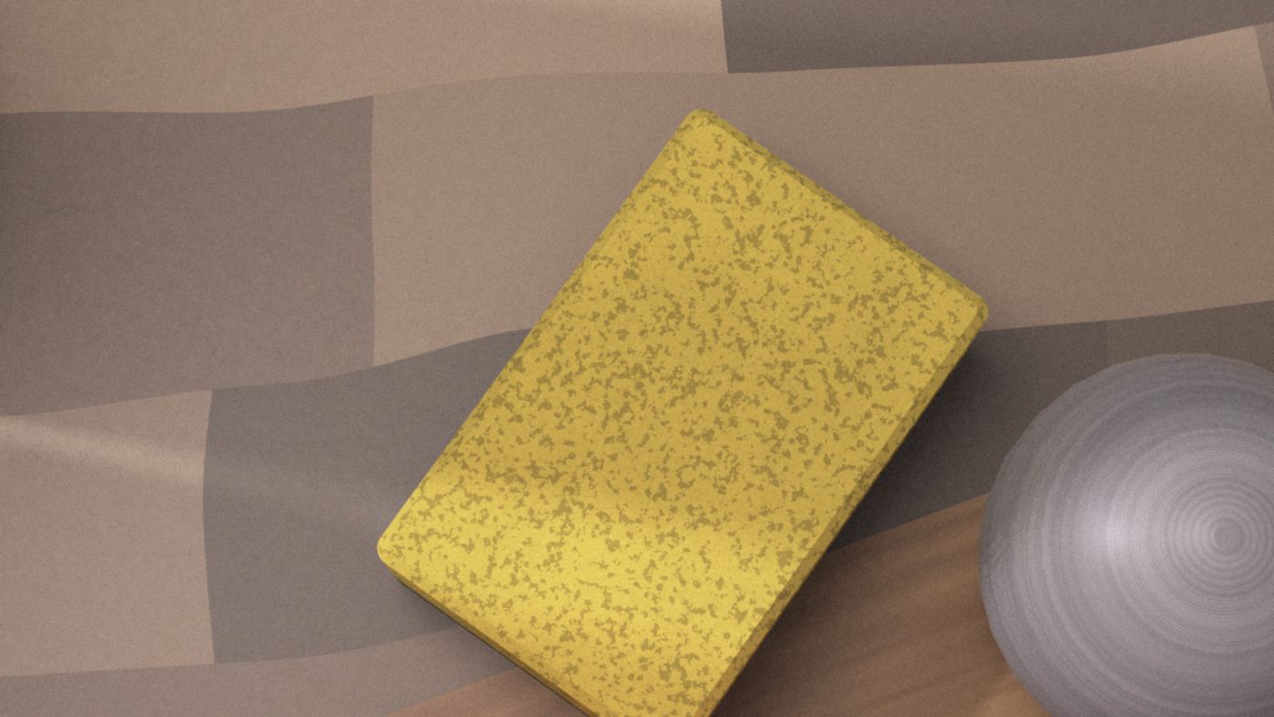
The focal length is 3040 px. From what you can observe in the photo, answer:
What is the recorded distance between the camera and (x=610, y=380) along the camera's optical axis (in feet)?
1.700

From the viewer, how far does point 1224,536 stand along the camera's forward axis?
482mm

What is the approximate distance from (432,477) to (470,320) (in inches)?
2.06

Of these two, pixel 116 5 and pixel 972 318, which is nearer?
pixel 972 318

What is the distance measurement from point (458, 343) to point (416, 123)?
0.140 feet

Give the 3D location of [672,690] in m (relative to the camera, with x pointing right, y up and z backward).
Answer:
(0.006, -0.056, -0.509)

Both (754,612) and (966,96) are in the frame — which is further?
(966,96)

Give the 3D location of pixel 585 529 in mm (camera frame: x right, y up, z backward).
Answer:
(-9, -29, -514)

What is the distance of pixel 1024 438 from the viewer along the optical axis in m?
0.514

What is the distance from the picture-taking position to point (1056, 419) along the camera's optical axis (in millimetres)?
506

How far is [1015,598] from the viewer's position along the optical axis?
50.1cm

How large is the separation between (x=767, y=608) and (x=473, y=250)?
0.315ft

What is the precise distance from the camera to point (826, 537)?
0.515 metres

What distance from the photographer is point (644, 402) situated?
0.517m

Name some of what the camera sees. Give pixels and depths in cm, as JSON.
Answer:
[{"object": "ball", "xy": [1140, 543], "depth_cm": 48.4}]

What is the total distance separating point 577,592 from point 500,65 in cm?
11.1

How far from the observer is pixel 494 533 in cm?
51.4

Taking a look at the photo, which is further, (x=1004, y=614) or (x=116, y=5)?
(x=116, y=5)
